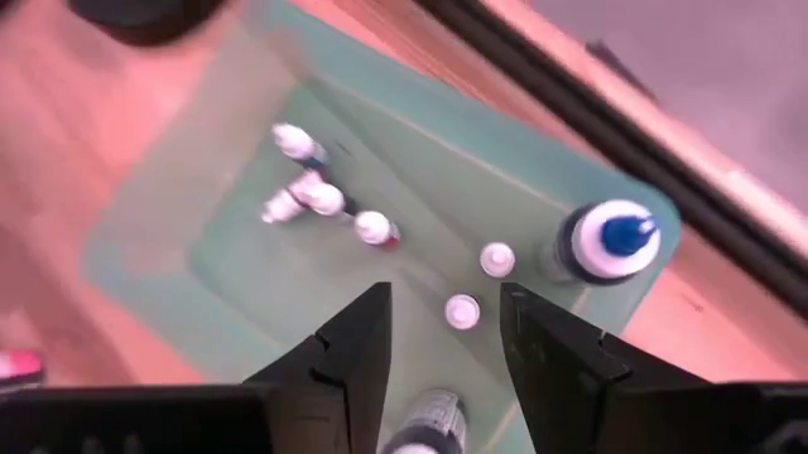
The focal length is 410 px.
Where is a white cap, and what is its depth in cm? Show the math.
Pixel: (461, 310)
Edges: (445, 312), (479, 312)
Apparent size = 479 − 445 = 34 px
Real size ≈ 1.8 cm
Depth = focal length × real size ÷ apparent size = 410 × 1.8 ÷ 34 = 21.7 cm
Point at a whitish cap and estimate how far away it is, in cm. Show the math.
Pixel: (371, 225)
Edges: (355, 227), (390, 227)
Apparent size = 390 − 355 = 35 px
Real size ≈ 1.9 cm
Depth = focal length × real size ÷ apparent size = 410 × 1.9 ÷ 35 = 22.3 cm
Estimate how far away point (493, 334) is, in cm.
24.2
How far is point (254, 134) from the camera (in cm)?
29.0
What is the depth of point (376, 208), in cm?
26.6
